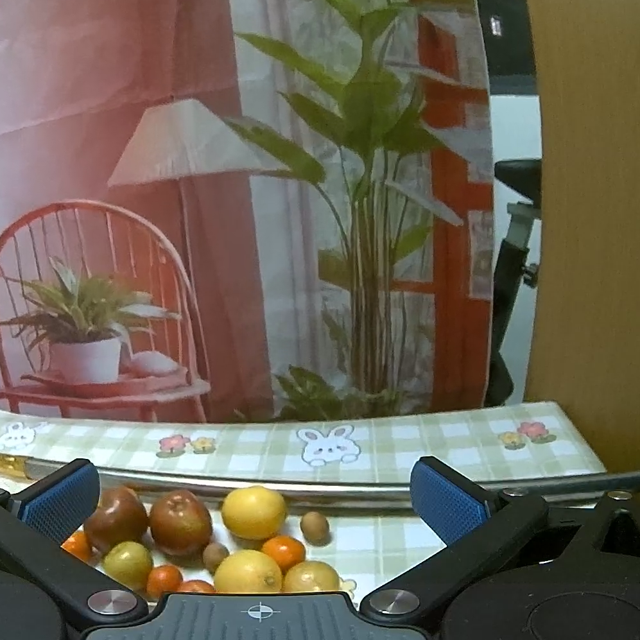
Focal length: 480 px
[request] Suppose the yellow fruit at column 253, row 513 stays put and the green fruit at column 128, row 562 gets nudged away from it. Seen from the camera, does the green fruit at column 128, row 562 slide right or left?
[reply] Left.
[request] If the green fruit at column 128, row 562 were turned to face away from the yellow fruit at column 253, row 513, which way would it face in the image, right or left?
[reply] Left.
